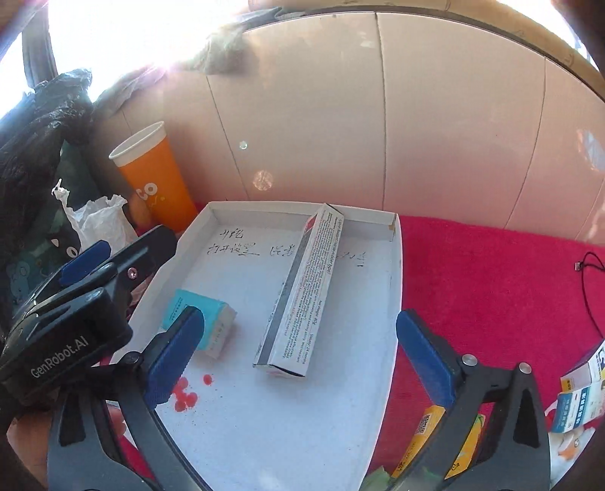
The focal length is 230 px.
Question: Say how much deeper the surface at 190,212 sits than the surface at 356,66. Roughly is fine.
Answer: 15 centimetres

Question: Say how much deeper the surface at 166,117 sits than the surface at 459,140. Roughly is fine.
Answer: 7 centimetres

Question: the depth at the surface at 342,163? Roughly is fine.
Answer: 26 centimetres

